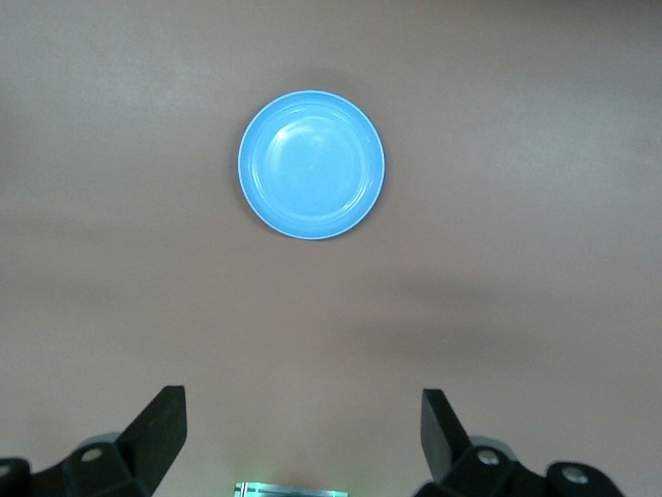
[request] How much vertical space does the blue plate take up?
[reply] Approx. 0.6 inches.
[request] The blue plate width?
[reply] Approx. 7.9 inches.
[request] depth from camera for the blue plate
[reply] Approx. 22.1 inches.
